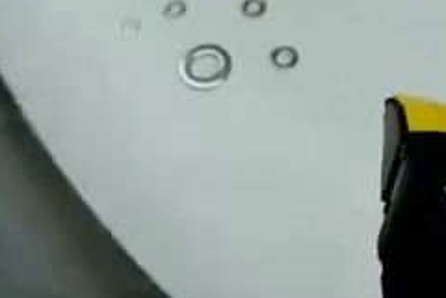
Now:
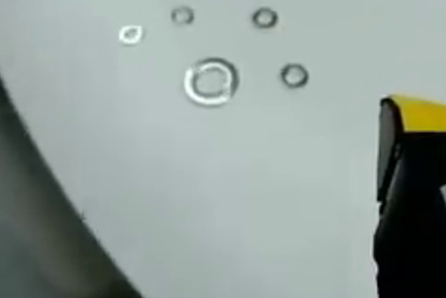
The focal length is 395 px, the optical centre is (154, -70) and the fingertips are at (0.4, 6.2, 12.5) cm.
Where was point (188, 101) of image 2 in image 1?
[183, 85]
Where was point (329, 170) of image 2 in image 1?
[324, 143]
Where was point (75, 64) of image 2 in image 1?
[74, 58]
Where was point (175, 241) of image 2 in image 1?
[179, 217]
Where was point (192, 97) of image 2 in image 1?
[187, 81]
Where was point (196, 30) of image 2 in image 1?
[188, 21]
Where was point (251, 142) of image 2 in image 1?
[246, 120]
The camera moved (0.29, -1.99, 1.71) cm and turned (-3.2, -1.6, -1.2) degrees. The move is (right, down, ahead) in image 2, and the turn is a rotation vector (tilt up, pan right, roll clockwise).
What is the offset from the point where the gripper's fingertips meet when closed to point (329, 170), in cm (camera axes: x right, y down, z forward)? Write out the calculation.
In image 1: (324, 143)
Lens distortion: too large to triangulate
Depth ≈ 17.6 cm
Right of the camera ≈ 9.8 cm
Down from the camera ≈ 13.5 cm
Offset = (right, down, depth) - fingertips = (9.8, 13.5, 17.6) - (0.4, 6.2, 12.5) = (9.4, 7.3, 5.1) cm
Is that point where the fingertips would close? no
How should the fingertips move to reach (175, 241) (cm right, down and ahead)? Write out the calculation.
In image 1: (179, 217)
Lens distortion: too large to triangulate
Depth ≈ 16.9 cm
Right of the camera ≈ 1.1 cm
Down from the camera ≈ 17.2 cm
Offset = (right, down, depth) - fingertips = (1.1, 17.2, 16.9) - (0.4, 6.2, 12.5) = (0.7, 11.0, 4.4) cm
Is that point where the fingertips would close? no
